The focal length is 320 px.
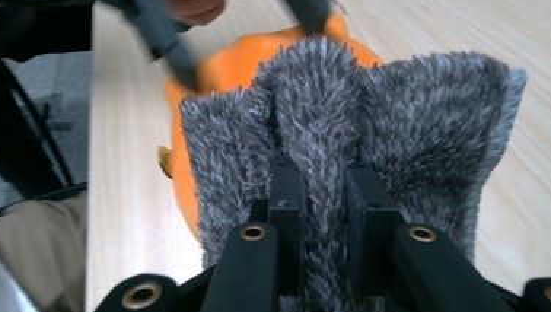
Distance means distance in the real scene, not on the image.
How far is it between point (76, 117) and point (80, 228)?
46.03 inches

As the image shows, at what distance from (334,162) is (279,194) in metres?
0.019

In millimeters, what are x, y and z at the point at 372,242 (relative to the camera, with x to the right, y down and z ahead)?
(22, 20, 72)

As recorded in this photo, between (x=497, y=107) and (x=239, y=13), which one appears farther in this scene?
(x=239, y=13)

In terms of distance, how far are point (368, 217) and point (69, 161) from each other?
130.7 cm

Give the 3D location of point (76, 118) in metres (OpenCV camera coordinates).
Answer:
(-0.784, -0.146, 1.273)

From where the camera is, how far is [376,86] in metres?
0.087

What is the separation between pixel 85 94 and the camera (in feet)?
4.443

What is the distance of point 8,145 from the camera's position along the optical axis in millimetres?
396

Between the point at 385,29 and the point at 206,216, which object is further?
the point at 385,29

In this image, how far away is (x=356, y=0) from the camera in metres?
0.353

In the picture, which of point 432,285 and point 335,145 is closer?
point 432,285

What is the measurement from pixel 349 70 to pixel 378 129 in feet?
0.060

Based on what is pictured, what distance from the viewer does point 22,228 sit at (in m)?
0.292

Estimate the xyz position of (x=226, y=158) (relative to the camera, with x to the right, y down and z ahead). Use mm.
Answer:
(-15, 1, 96)

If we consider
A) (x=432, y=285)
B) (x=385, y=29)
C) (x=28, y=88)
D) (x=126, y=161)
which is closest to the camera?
(x=432, y=285)

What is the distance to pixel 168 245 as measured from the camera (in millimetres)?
195

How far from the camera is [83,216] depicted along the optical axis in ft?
1.024

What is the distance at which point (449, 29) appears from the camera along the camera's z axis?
1.009ft

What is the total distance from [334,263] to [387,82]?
0.051m

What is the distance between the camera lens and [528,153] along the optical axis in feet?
0.700

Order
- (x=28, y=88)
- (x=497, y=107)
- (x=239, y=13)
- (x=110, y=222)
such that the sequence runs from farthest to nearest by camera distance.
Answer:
(x=28, y=88)
(x=239, y=13)
(x=110, y=222)
(x=497, y=107)

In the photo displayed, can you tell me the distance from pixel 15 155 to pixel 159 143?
0.951 ft
